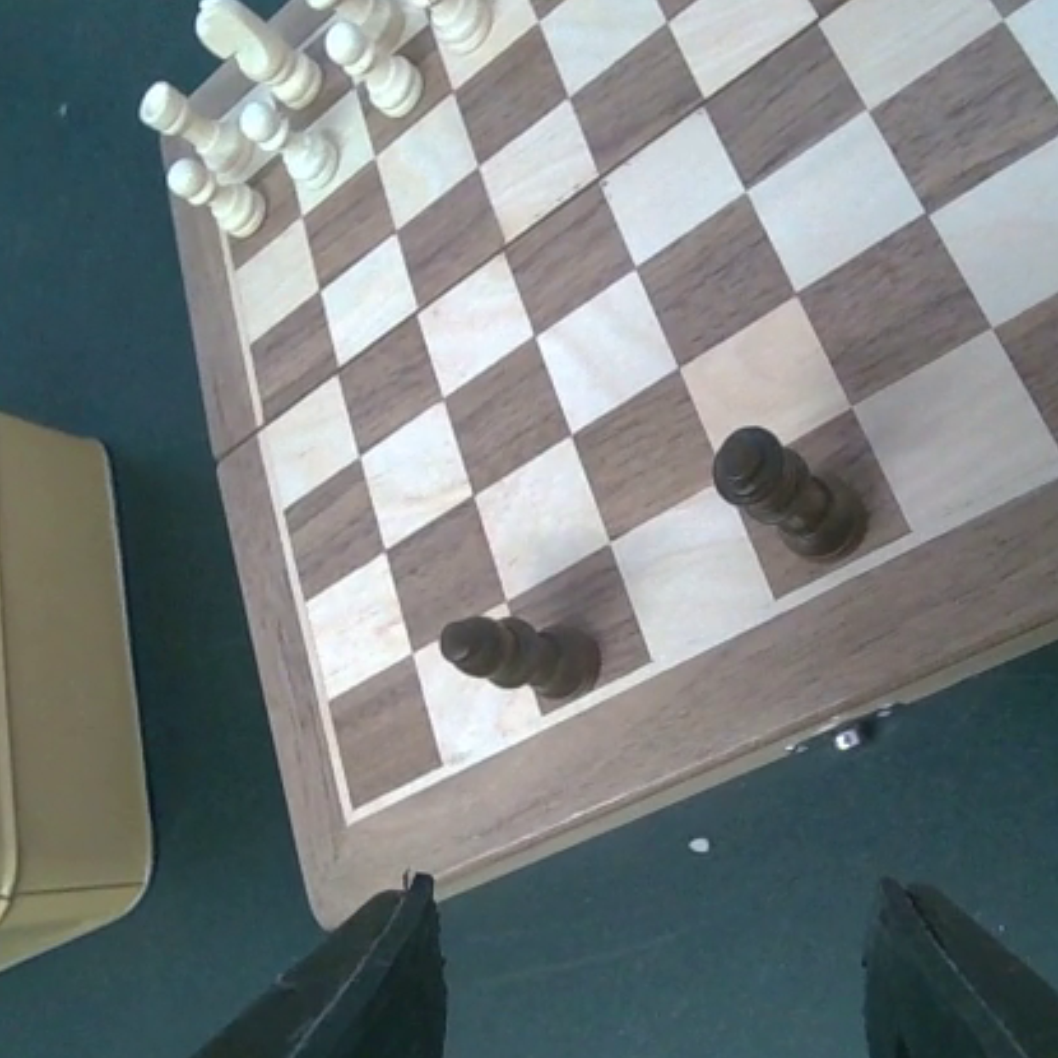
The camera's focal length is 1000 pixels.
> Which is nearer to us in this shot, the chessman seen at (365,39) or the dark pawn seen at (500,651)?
The dark pawn.
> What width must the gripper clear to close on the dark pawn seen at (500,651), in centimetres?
Roughly 1.3 centimetres.
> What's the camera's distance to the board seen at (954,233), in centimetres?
Roughly 20.0 centimetres.
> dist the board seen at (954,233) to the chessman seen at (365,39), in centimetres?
Roughly 17.3 centimetres.
